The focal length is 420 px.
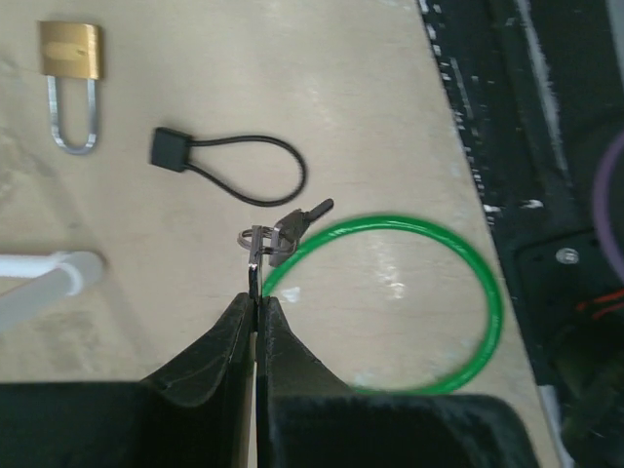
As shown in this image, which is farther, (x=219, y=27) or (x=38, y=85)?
(x=38, y=85)

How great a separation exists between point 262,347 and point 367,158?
280mm

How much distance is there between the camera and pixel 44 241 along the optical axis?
420 mm

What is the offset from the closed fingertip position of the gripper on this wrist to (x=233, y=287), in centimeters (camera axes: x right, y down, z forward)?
(-5.8, 2.6, 25.5)

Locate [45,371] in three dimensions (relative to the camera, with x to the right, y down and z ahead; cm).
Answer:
(-31.5, 16.3, 46.7)

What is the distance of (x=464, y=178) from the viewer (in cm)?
34.8

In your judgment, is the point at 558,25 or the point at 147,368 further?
the point at 147,368

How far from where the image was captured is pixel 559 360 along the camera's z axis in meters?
0.35

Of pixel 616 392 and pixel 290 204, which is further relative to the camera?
pixel 290 204

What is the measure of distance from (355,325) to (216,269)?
0.14m

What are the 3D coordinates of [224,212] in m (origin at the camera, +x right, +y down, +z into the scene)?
(-0.081, -0.020, 0.383)

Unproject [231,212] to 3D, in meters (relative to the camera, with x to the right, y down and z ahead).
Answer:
(-0.075, -0.020, 0.383)

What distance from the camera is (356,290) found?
38.6 cm

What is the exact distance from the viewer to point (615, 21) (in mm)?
301

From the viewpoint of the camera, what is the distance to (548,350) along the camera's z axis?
0.36m

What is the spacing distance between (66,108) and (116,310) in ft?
0.68

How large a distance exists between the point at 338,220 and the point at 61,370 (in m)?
0.37

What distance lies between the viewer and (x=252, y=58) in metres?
0.34

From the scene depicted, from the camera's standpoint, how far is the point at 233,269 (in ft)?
1.30

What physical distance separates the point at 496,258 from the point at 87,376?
0.45m

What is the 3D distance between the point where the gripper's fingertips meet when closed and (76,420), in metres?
0.12

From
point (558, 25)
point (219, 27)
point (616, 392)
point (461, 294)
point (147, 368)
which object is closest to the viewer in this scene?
point (616, 392)

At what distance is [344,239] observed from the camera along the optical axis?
37.4 cm

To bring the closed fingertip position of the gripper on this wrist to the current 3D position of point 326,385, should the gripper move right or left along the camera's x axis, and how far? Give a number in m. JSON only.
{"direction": "right", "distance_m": 0.022}

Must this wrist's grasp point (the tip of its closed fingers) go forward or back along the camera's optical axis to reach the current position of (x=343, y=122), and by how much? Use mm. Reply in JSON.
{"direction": "forward", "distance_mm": 202}

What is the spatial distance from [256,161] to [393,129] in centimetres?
11.8

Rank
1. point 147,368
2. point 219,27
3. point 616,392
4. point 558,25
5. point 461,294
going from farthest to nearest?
point 147,368, point 461,294, point 219,27, point 558,25, point 616,392
